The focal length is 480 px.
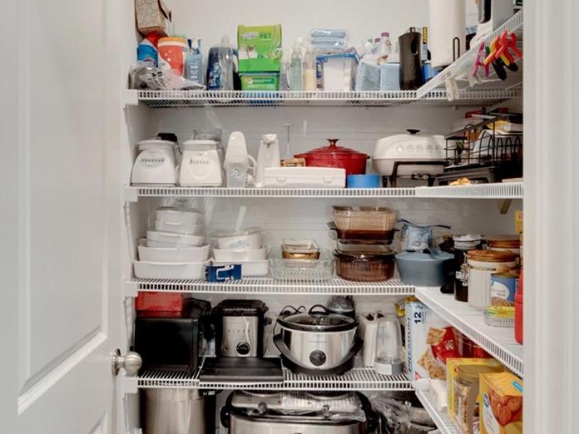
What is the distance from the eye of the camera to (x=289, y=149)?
2.07 meters

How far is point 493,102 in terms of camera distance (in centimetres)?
186

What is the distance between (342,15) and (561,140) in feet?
5.51

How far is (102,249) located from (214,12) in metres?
1.31

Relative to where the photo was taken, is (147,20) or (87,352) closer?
(87,352)

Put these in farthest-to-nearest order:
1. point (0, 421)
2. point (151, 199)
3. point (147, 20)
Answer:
point (151, 199), point (147, 20), point (0, 421)

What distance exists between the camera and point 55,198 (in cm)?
87

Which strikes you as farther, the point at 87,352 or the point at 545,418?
the point at 87,352

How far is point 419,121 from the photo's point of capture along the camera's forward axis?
2070mm

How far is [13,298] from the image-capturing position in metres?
0.74

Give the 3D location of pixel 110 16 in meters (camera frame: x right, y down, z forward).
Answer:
(-0.43, -0.49, 1.13)

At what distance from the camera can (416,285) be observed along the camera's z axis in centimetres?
173

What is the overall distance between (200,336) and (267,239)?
484 millimetres

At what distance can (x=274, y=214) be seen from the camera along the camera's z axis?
6.85ft

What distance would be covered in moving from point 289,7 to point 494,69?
1.09m

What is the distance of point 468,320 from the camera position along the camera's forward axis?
3.79 ft

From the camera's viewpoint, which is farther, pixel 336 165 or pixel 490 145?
pixel 336 165

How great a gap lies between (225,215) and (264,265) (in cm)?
35

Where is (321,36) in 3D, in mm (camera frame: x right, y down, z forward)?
(125, -715, 1830)

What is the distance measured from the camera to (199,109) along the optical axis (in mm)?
2031

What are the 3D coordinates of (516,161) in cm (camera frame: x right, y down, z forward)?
(57, -15, 121)

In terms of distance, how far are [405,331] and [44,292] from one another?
1.37 metres

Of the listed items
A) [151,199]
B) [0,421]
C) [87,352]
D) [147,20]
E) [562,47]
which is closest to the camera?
[562,47]
